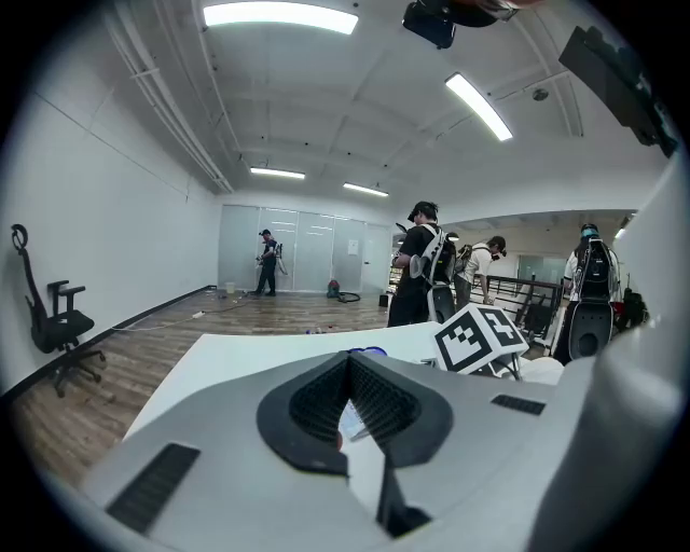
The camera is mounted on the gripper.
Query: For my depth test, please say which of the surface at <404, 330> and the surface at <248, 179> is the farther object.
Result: the surface at <248, 179>
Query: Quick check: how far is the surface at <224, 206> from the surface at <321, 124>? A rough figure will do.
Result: ~10 feet
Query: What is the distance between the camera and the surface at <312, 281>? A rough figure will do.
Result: ~15 feet
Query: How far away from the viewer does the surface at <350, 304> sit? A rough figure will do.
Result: ~12 feet
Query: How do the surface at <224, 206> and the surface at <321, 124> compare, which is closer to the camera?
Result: the surface at <321, 124>
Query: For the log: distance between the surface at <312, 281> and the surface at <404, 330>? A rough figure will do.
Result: ~13 feet
